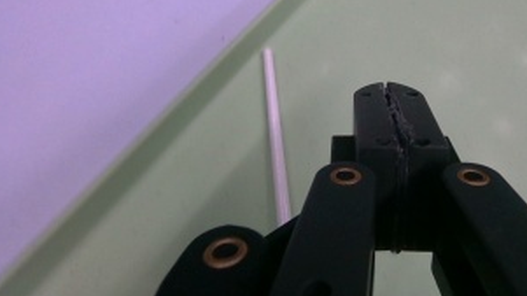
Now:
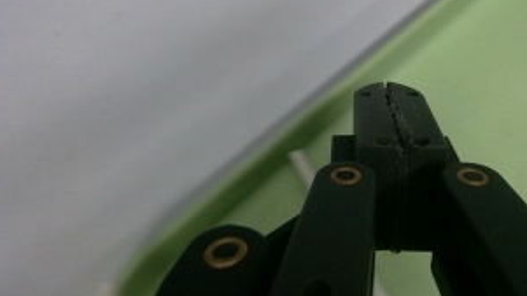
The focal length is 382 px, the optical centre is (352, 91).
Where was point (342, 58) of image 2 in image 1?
[97, 173]
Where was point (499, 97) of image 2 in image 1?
[256, 173]
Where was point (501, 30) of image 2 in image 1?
[257, 108]
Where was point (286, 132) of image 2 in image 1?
[12, 273]
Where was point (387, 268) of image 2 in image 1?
out of view
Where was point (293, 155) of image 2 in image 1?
[32, 291]
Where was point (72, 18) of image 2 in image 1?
out of view
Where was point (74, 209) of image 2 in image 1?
out of view
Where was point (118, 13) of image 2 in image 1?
out of view
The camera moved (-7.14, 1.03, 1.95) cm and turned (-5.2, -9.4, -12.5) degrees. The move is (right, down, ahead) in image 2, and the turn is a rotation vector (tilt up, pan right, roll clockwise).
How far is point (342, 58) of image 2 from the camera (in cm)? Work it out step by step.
In image 1: (97, 173)
Lens distortion: small
With the camera's turn undone = (97, 173) rotated by (5.2, 9.4, 12.5) degrees = (174, 87)
Disparity in x = 174 - 342 = -168 px
Pixels from centre = 174 - 352 = -178 px
Depth = (focal length * move right - pixels from centre * move ahead) / disparity = (382 * (-7.14) - (-178) * 1.95) / (-168) = (-2727.48 - (-347.1)) / (-168) = -2380.38 / (-168) = 14.2 cm
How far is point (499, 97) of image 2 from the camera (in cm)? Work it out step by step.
In image 1: (256, 173)
Lens distortion: small
With the camera's turn undone = (256, 173) rotated by (5.2, 9.4, 12.5) degrees = (310, 121)
Disparity in x = 310 - 499 = -189 px
Pixels from centre = 310 - 352 = -42 px
Depth = (focal length * move right - pixels from centre * move ahead) / disparity = (382 * (-7.14) - (-42) * 1.95) / (-189) = (-2727.48 - (-81.9)) / (-189) = -2645.58 / (-189) = 14.0 cm
